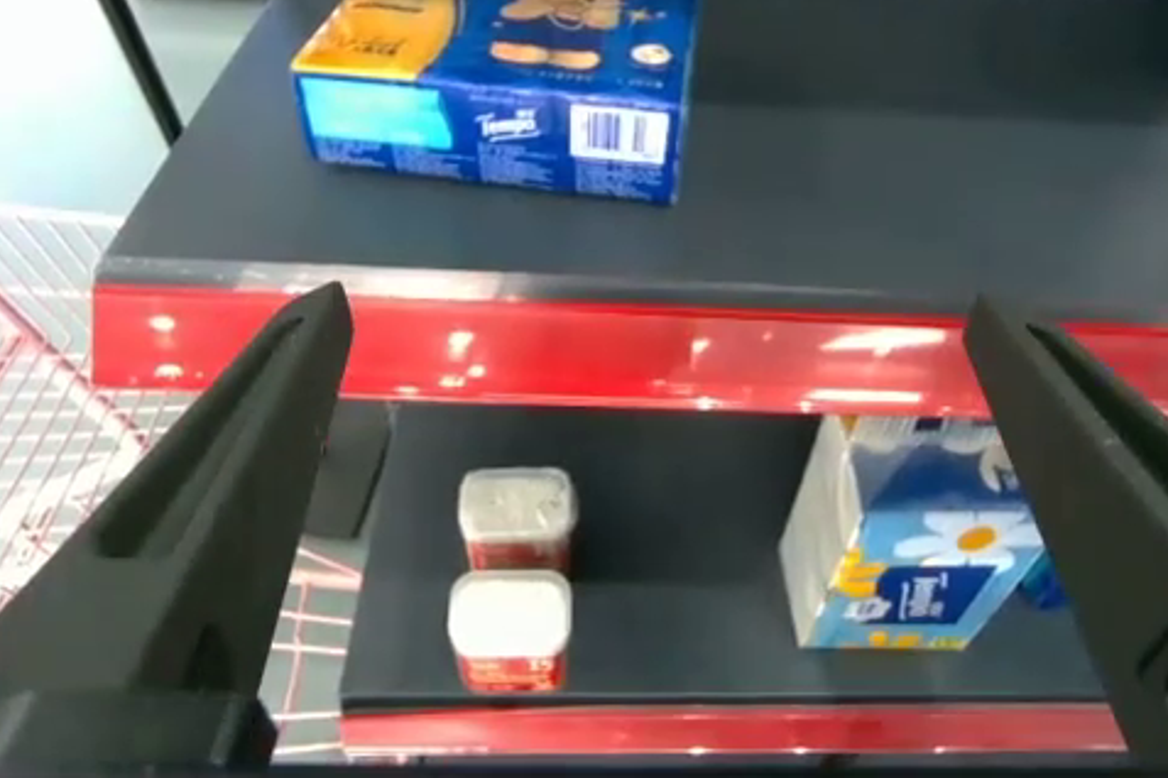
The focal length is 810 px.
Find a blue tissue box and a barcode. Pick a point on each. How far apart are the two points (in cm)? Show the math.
Blue tissue box: at (495, 57), depth ≈ 33.0 cm
Barcode: at (610, 138), depth ≈ 32.7 cm
Offset across the image ≈ 5.8 cm
Depth offset = 33.0 - 32.7 = 0.3 cm
Distance = sqrt(offset across the image^2 + depth offset^2) = sqrt(5.8^2 + 0.3^2) = 5.8 cm
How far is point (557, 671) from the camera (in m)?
0.608
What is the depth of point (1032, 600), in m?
0.686
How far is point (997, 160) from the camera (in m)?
0.389
